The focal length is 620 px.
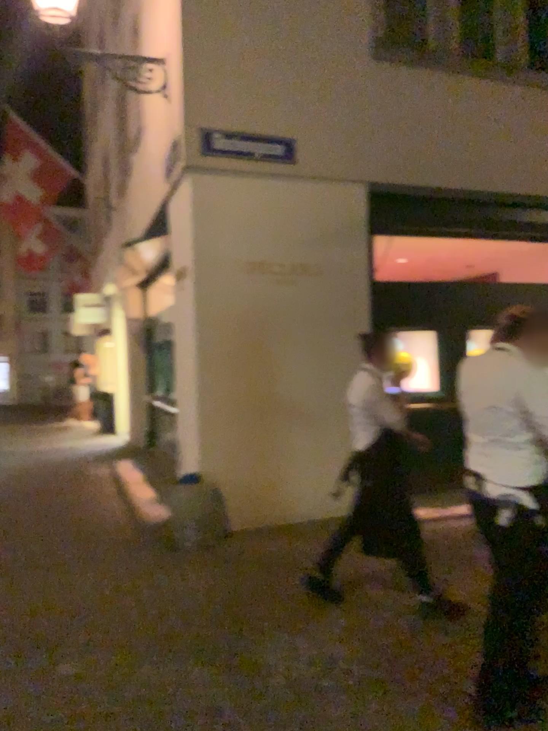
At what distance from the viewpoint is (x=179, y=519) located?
4.72 meters

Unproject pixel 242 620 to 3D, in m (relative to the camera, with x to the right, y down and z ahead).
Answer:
(-0.17, 1.49, 3.52)

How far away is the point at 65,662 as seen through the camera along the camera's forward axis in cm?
307

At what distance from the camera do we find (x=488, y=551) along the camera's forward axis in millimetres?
2535

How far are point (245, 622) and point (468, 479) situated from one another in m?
1.67

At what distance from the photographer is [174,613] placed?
361cm

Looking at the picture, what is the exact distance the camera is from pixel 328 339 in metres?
3.80

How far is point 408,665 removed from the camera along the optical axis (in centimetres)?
300

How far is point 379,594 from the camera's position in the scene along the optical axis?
386 centimetres

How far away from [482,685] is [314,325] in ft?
6.98

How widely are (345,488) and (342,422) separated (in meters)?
0.40

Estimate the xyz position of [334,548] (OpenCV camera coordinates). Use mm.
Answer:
(385, 1201, 3896)

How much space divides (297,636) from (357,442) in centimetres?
110

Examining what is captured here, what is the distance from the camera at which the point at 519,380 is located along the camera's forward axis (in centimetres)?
243

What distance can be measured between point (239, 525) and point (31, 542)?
159cm

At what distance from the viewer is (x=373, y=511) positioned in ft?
12.3

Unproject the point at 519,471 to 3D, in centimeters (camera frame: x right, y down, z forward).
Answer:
(98, 45, 245)

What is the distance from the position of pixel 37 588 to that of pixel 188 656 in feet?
4.51
